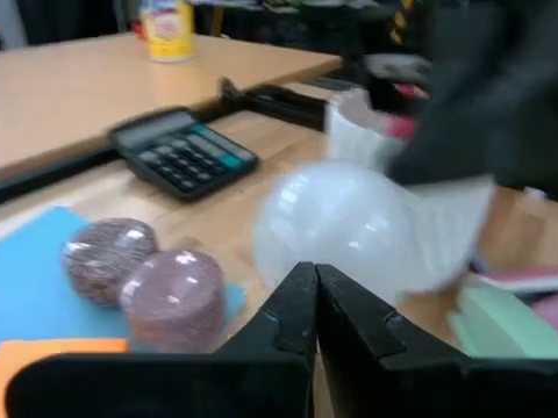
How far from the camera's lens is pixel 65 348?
21.6 cm

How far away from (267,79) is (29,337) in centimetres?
65.1

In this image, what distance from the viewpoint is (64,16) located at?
1.713 metres

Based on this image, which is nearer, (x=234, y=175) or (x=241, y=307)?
(x=241, y=307)

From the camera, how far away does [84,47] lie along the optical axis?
1.064m

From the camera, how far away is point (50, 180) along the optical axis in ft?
1.314

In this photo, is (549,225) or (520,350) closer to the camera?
(520,350)

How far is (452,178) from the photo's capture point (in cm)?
12.4

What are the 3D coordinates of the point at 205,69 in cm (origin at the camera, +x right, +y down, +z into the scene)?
(-16.4, -30.9, 82.9)

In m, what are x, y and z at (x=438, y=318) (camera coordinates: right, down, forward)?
(0.110, 0.076, 0.261)

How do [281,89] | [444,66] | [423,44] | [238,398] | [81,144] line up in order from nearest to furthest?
[238,398] → [444,66] → [423,44] → [81,144] → [281,89]

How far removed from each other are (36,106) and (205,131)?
35.2 centimetres

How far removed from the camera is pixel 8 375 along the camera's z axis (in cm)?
20.1

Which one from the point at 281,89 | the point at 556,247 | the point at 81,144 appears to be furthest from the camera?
the point at 281,89

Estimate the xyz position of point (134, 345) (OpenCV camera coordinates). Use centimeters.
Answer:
(-9.0, 8.5, 22.8)

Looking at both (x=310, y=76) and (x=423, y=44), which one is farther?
(x=310, y=76)

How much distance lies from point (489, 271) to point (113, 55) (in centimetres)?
99.4

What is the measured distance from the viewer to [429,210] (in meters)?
0.230

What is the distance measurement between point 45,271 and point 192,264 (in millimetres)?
132

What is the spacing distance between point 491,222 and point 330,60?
0.669 metres

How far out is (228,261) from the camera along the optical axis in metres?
0.305

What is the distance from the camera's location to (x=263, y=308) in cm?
7.5

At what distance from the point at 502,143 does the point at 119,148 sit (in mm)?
387
